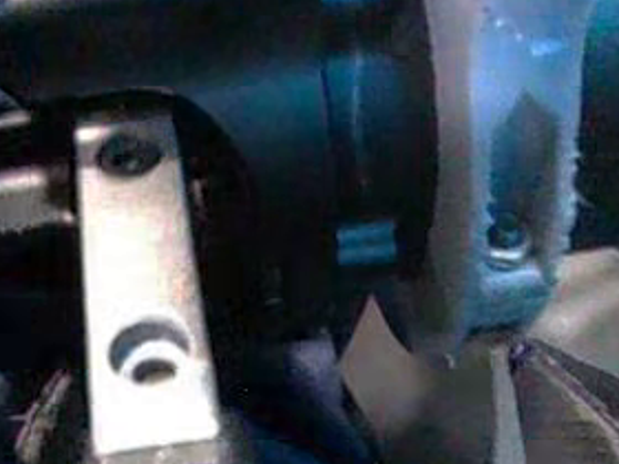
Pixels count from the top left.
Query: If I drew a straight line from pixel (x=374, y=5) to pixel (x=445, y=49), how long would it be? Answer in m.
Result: 0.008
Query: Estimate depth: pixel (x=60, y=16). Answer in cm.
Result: 7.7
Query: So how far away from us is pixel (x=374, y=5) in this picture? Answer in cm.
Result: 8.6
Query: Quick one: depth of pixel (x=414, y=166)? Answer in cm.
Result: 9.1
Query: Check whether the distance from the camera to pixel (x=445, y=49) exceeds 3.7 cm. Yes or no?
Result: Yes
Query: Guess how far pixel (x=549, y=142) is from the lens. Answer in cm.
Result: 8.4
